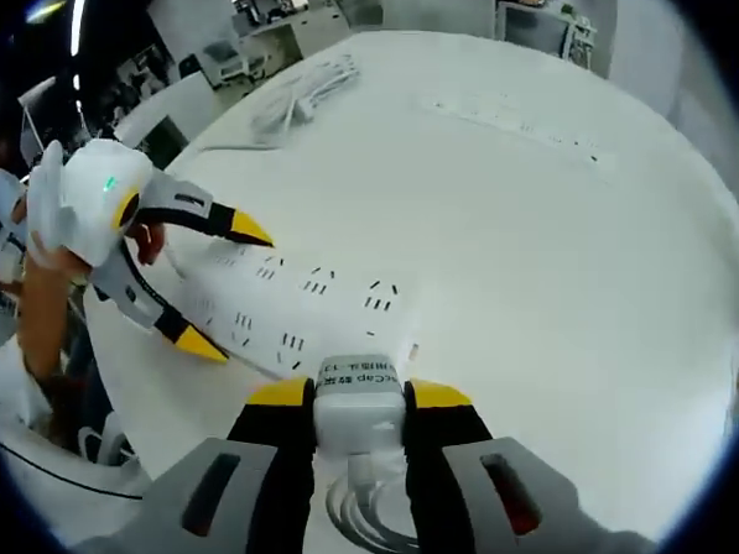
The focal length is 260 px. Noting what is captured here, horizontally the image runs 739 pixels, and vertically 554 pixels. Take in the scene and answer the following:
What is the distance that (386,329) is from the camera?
175 mm

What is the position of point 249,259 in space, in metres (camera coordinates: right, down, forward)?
(-0.103, -0.015, 0.208)

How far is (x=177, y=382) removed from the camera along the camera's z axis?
0.18 metres

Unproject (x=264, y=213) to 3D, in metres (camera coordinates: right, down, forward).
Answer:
(-0.109, -0.066, 0.252)

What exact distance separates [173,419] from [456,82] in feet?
1.90

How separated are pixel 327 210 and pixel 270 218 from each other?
6.2 cm

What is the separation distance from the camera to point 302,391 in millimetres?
90

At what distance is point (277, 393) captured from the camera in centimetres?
8.7

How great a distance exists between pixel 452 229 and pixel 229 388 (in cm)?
22.4

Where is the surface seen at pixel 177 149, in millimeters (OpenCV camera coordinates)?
(-1446, -965, 1405)

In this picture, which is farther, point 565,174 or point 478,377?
point 565,174

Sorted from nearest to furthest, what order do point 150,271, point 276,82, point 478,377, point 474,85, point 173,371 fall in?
point 478,377 < point 173,371 < point 150,271 < point 474,85 < point 276,82

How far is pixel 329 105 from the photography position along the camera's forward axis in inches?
13.28

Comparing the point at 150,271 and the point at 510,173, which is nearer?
the point at 510,173

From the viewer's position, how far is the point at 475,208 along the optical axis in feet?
0.68

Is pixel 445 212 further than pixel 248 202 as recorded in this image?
No

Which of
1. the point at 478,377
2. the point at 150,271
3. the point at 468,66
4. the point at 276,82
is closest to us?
the point at 478,377

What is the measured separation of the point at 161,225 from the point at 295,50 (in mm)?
3154

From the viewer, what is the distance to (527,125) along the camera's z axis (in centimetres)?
25.0

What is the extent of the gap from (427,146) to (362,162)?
0.07 meters

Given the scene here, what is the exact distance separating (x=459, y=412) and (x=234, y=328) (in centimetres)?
17.5

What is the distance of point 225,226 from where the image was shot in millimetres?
188

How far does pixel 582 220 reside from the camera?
0.599ft
